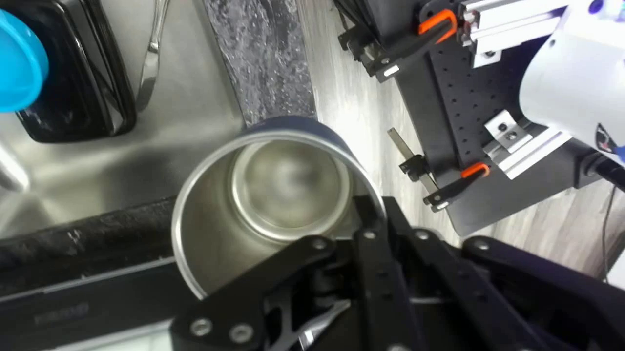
**Tell me the distance from the viewpoint to the sink at x=171, y=146.**
about 56.4 cm

**How much deeper does pixel x=234, y=134 sit in the image than pixel x=31, y=102?**
about 16.4 cm

**Distance of pixel x=80, y=75 from the lens?**
about 43.9 cm

